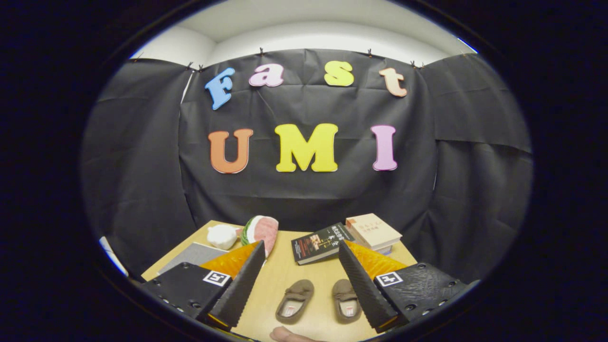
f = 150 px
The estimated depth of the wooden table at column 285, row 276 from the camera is 45 centimetres.
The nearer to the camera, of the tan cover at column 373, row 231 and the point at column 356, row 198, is the tan cover at column 373, row 231.
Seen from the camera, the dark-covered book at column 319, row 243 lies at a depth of 57 centimetres.
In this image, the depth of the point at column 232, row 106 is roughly 85 centimetres.
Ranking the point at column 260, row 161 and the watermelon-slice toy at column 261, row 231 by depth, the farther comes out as the point at column 260, row 161.
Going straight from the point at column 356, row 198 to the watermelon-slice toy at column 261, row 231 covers 57 centimetres.
